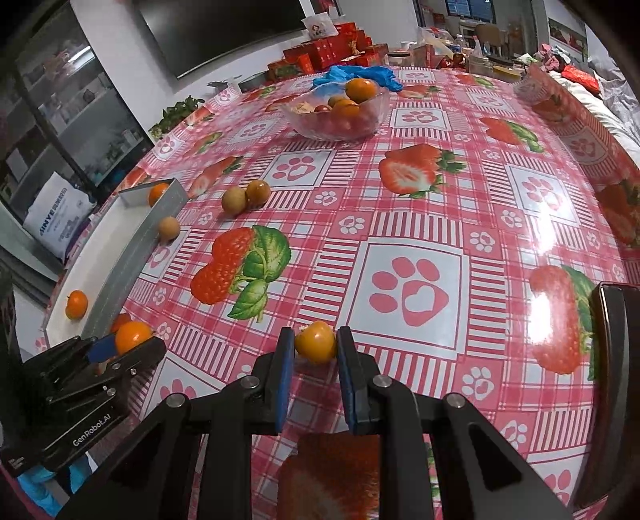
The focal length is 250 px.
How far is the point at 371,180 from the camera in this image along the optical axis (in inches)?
7.93

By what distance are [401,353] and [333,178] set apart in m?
0.17

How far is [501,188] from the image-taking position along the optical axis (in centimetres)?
15.8

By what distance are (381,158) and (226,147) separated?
260mm

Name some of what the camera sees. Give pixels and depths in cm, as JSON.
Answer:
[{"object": "small yellow-orange tomato", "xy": [315, 341], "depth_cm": 10.8}]

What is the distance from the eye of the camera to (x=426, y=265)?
14.5cm

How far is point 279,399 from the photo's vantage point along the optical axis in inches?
2.74

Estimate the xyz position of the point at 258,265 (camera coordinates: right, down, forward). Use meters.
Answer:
(-0.042, -0.006, 0.183)

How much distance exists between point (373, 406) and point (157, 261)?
25.6 centimetres

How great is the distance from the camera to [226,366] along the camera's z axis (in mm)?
147

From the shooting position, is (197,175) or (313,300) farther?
(197,175)

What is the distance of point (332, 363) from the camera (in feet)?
0.43

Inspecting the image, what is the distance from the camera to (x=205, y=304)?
0.18 meters

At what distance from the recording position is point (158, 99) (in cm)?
119.6

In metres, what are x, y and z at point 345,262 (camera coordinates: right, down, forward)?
(0.021, -0.007, 0.164)

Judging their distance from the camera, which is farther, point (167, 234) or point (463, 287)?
point (167, 234)

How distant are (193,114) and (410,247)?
23.91 inches

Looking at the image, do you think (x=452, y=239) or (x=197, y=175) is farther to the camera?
(x=197, y=175)
